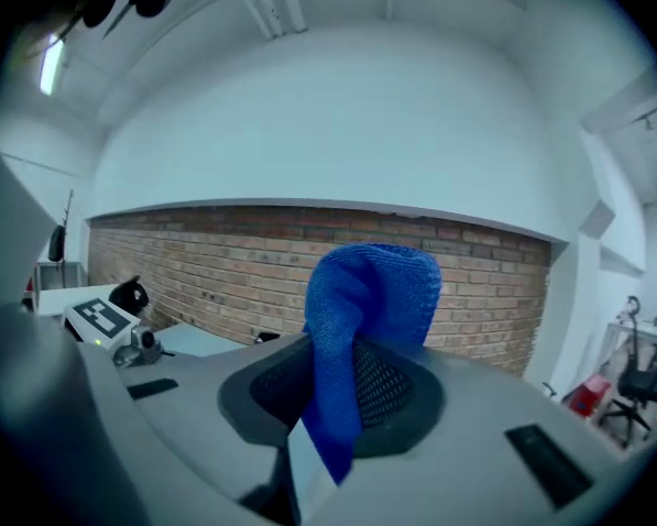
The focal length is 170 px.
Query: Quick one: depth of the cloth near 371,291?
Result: 3.8 inches
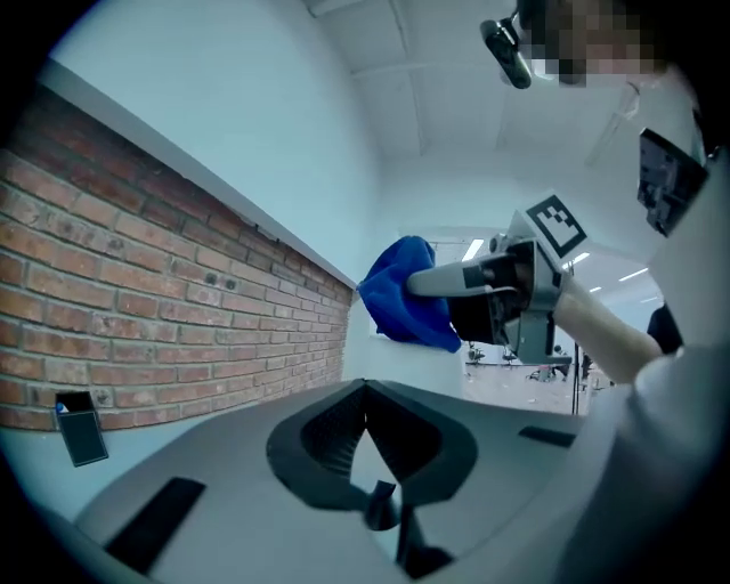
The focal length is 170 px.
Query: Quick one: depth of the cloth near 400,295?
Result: 6.9 inches
